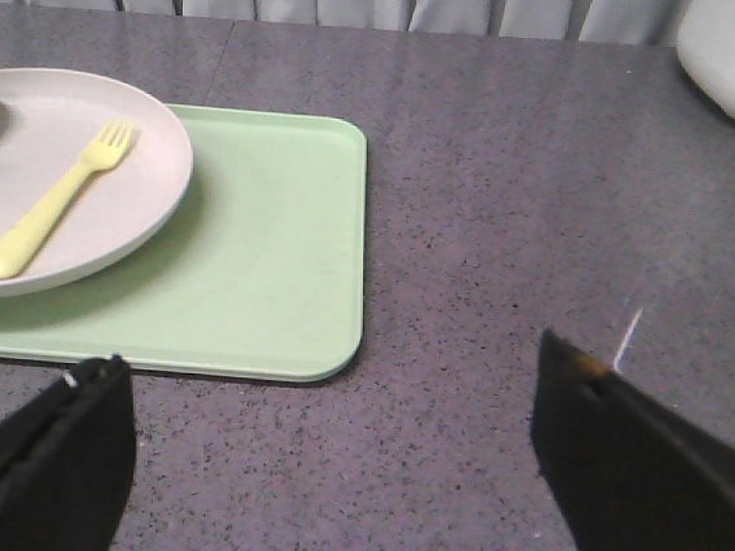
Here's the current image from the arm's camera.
If only the plate seen at x=48, y=173 can move, must it move right to line up with the gripper?
A) Yes B) No
A

Which way, left or right, should the tray seen at x=270, y=251 be dragged across the image to reach the plate seen at x=48, y=173?
A) right B) left
B

With the fork seen at x=56, y=203 as reference, choose right or left: where is the tray seen at x=270, y=251 in the image?
A) left B) right
B

If the camera-carrying gripper advances 0.28 m, do the fingertips stop short of the point even with the plate seen at x=48, y=173?
A) Yes B) No
A

